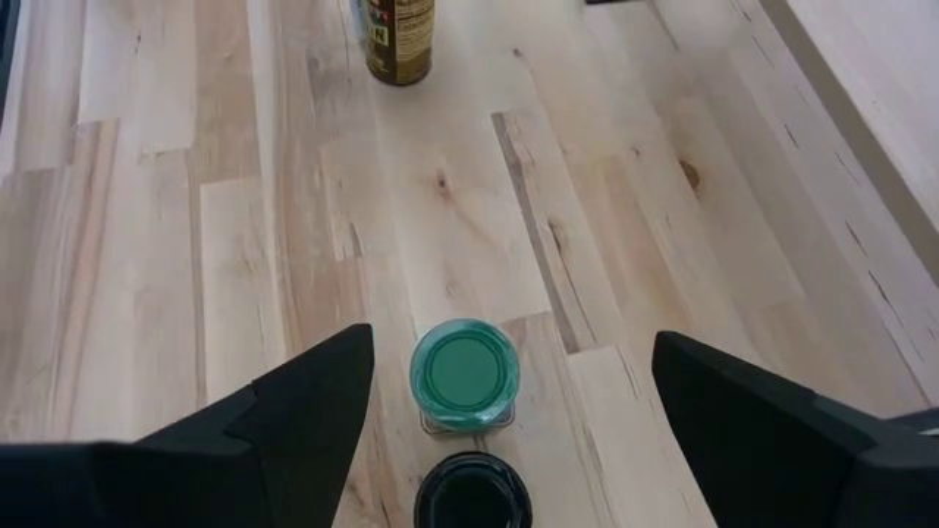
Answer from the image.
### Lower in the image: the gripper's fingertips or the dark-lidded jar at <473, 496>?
The dark-lidded jar at <473, 496> is lower in the image.

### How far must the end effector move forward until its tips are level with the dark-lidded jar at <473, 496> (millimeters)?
Looks like 41 mm.

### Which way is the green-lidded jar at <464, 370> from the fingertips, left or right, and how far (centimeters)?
1.4 cm left to line up with the green-lidded jar at <464, 370>.

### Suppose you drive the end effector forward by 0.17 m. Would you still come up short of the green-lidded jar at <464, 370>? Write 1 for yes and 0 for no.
0

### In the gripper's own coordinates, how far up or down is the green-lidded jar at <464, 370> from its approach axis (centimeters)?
For the arm to point straight at the green-lidded jar at <464, 370>, its up/down shift in the gripper's frame is 5.1 cm down.

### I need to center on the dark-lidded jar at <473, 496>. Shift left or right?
Hmm, left.

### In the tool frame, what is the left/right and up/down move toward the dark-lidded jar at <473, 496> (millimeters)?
The sideways and vertical offset from the gripper's axis to the dark-lidded jar at <473, 496> is 10 mm left and 87 mm down.

